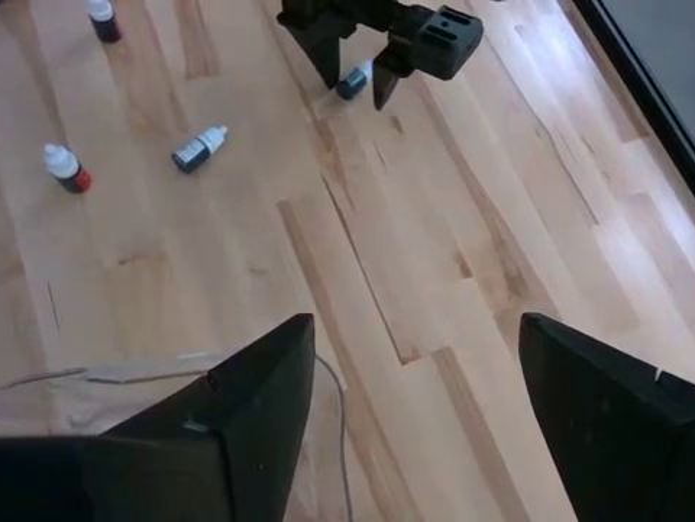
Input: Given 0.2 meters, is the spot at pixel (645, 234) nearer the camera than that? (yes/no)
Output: No.
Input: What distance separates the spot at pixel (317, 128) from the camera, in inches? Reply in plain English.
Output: Along the camera's viewing axis, the spot at pixel (317, 128) is 16.2 inches out.
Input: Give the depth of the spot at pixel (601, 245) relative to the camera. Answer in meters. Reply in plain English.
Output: The estimated depth of the spot at pixel (601, 245) from the camera is 0.420 meters.
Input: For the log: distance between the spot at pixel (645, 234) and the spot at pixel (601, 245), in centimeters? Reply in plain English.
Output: The real-world distance between the spot at pixel (645, 234) and the spot at pixel (601, 245) is approximately 5.4 centimeters.
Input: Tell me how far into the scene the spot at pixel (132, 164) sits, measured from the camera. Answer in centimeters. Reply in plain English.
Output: The spot at pixel (132, 164) appears at a camera distance of 37.4 centimeters.
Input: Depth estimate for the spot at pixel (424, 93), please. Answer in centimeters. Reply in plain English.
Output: The distance from the camera to the spot at pixel (424, 93) is 44.3 centimeters.
